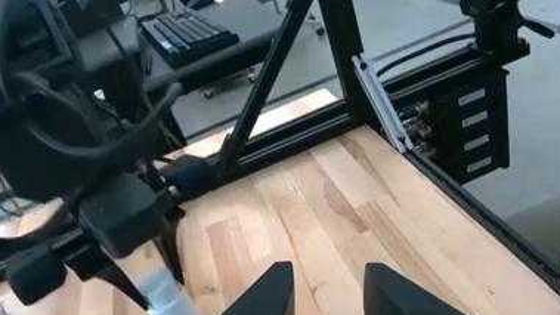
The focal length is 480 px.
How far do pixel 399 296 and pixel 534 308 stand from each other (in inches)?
15.89

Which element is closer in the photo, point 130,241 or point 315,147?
point 130,241

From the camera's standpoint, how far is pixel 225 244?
2.029 ft

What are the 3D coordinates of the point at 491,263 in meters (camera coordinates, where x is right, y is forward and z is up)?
(0.214, 0.472, -0.108)

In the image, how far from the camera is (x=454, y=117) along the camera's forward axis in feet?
2.733

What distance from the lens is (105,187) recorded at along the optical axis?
1.126 ft

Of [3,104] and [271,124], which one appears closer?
[3,104]

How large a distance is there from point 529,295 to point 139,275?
1.162 feet

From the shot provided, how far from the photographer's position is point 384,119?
68.1cm

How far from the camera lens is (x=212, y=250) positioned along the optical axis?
0.615 metres

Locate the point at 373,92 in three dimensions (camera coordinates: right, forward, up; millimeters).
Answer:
(131, 679, 90)

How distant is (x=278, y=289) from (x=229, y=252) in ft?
1.726

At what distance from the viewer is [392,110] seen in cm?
69.2

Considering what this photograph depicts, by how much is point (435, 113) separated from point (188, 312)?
0.552m

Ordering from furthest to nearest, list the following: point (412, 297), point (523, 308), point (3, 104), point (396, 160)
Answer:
point (396, 160), point (523, 308), point (3, 104), point (412, 297)

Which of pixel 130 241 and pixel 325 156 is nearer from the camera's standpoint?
pixel 130 241

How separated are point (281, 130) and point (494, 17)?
1.194ft

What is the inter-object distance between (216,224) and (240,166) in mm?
122

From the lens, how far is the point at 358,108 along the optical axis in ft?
2.418

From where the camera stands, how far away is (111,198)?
13.36 inches

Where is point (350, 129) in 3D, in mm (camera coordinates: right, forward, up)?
(116, 785, 44)

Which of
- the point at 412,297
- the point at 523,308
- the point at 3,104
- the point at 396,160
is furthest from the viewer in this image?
the point at 396,160

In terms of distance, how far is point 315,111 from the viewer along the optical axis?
780 mm
